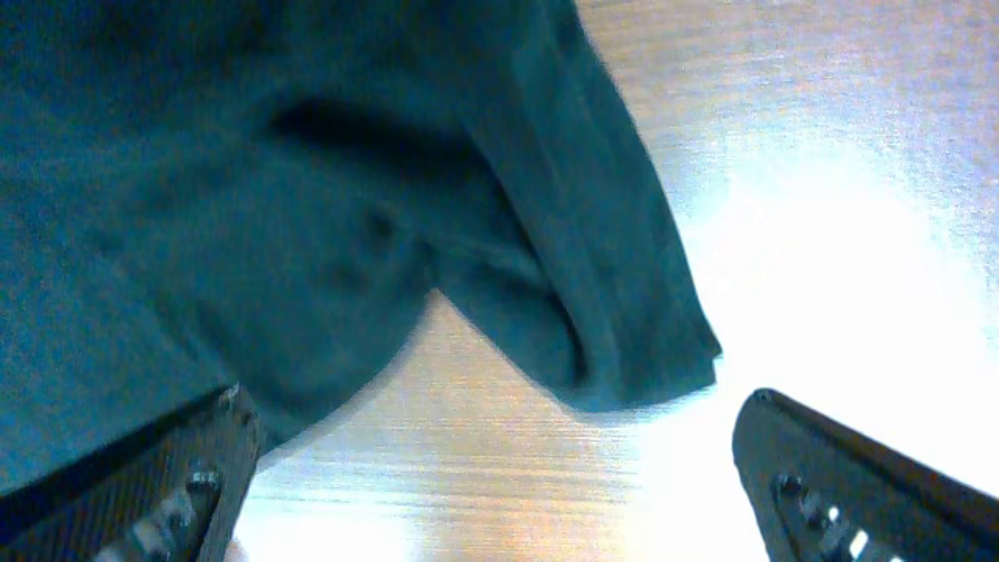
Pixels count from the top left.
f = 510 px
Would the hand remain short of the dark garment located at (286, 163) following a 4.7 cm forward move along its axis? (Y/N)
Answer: Y
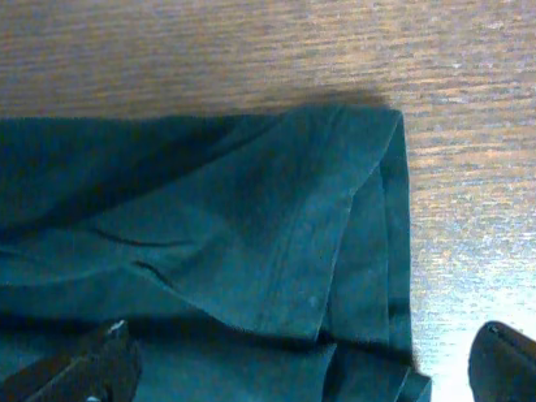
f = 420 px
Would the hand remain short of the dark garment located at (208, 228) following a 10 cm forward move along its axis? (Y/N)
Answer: N
